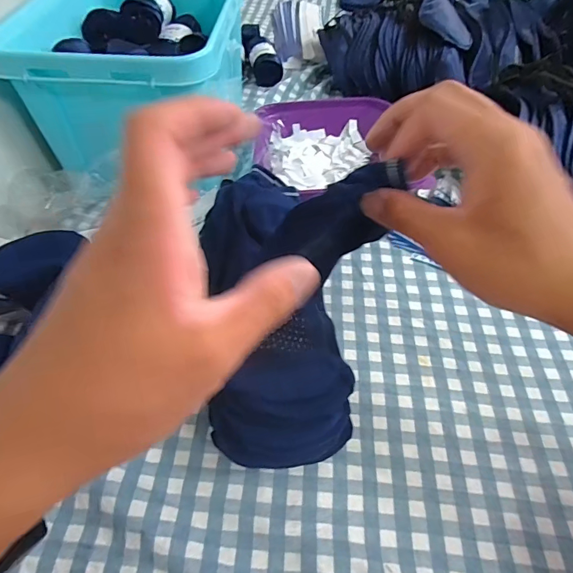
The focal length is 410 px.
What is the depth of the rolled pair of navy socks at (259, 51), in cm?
64.0
